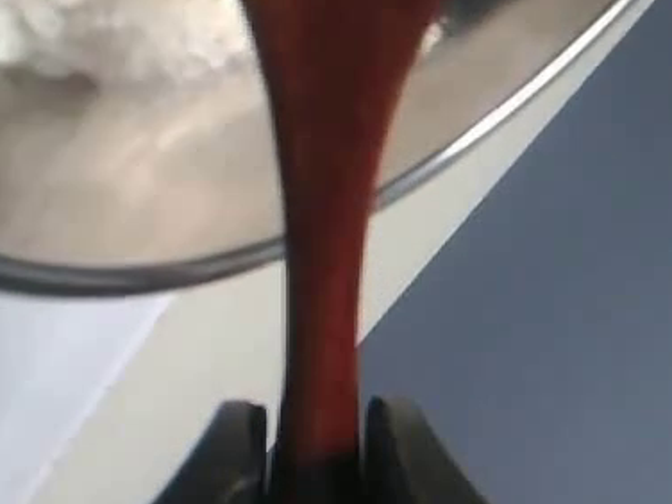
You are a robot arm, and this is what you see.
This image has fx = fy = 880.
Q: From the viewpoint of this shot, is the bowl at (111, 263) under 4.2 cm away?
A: no
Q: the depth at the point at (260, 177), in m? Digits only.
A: 0.109
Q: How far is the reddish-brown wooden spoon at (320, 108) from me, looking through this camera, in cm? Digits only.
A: 8.3
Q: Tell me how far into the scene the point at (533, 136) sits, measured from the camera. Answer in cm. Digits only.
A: 37.0
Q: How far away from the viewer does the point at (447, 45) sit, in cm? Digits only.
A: 12.5
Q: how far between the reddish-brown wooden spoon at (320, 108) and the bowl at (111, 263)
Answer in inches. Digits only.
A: 1.0
